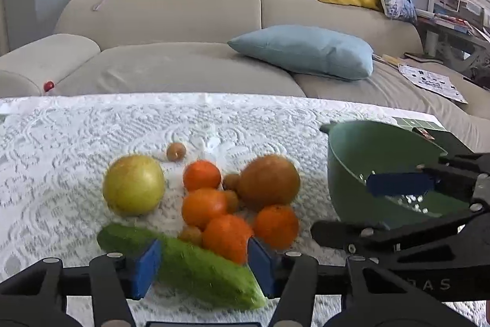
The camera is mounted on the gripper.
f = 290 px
gripper opening for the large yellow-green fruit near <134, 180>: 64 mm
the cucumber near <189, 269> depth: 218 mm
